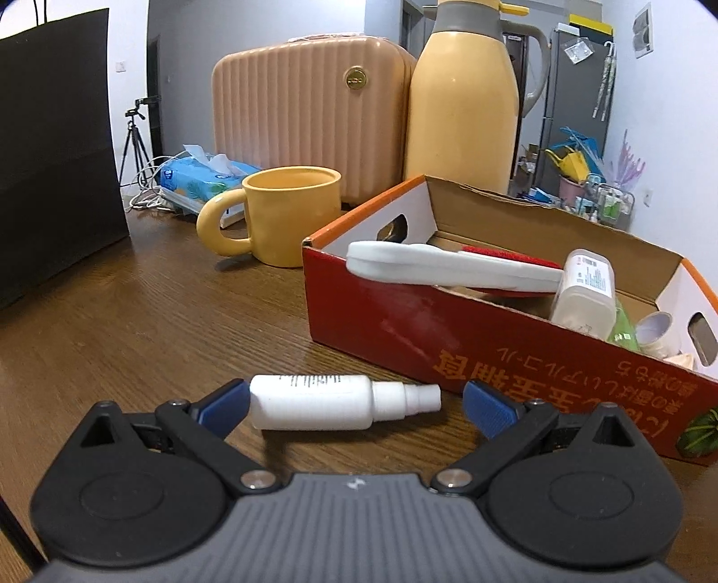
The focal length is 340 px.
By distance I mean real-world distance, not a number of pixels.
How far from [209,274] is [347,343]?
0.171 metres

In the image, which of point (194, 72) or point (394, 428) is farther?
point (194, 72)

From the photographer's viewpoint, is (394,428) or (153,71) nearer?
(394,428)

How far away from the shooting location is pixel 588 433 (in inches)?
2.75

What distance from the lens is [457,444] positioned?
0.162 meters

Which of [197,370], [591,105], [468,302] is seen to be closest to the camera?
[468,302]

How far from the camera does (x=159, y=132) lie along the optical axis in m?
3.383

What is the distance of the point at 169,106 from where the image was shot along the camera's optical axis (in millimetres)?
3169

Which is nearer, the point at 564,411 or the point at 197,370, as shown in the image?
the point at 564,411

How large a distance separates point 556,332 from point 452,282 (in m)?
0.057

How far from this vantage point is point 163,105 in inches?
126.46

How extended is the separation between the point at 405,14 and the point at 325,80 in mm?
3645

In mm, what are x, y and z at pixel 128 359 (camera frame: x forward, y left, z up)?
(200, 166, -44)

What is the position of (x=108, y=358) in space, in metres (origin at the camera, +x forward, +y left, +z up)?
(0.198, 0.186, -0.044)

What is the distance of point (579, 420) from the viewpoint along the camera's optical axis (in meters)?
0.083

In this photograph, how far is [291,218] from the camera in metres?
0.284

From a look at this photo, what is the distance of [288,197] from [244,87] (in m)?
0.276

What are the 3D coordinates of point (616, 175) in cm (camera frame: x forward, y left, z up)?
(164.7, -174.0, 83.9)

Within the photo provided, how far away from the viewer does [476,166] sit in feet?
1.157

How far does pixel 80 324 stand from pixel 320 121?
14.22 inches

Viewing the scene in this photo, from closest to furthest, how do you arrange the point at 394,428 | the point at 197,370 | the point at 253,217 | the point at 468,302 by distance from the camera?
the point at 468,302, the point at 394,428, the point at 197,370, the point at 253,217

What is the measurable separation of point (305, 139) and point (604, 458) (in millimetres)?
451

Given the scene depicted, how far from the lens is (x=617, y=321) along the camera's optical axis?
19.5 cm
